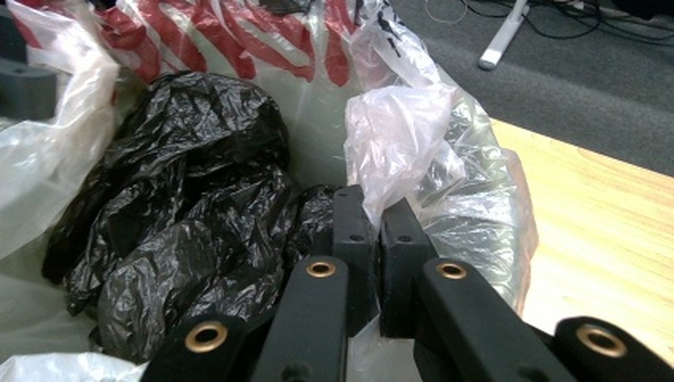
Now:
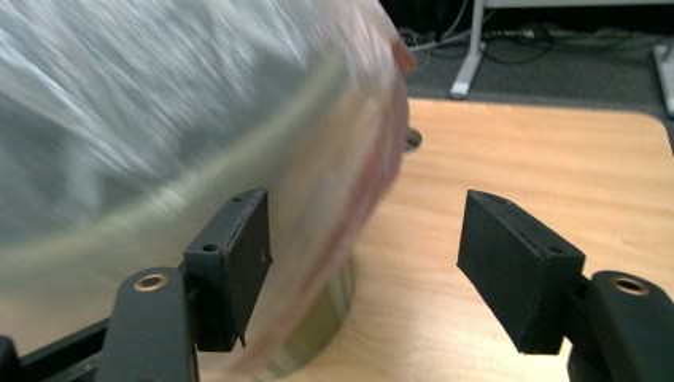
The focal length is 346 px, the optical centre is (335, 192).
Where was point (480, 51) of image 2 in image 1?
[522, 16]
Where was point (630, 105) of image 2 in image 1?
[659, 112]
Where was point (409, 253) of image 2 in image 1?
hidden
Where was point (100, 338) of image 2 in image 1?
on the gripper
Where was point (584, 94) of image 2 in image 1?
[616, 90]
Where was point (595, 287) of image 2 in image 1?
on the gripper
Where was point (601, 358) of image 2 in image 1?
on the gripper
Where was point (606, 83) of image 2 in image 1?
[643, 81]
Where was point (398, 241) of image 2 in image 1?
hidden
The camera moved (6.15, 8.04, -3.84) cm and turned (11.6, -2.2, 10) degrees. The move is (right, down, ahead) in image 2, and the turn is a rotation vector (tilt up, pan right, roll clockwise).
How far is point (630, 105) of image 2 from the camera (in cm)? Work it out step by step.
Same point in image 1: (659, 112)
Lens distortion: small
With the camera's turn undone = (659, 112) rotated by (-11.6, 2.2, -10) degrees = (657, 126)
Disparity in x = 657 - 630 = 27 px
Pixels from centre = 657 - 335 = 322 px
Depth = (focal length * move right - pixels from centre * move ahead) / disparity = (346 * 6.15 - 322 * (-3.84)) / 27 = (2127.9 - (-1236.48)) / 27 = 3364.38 / 27 = 124.6 cm
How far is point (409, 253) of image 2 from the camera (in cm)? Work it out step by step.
Same point in image 1: hidden, so can't triangulate
Depth by eye ~ 29.6 cm
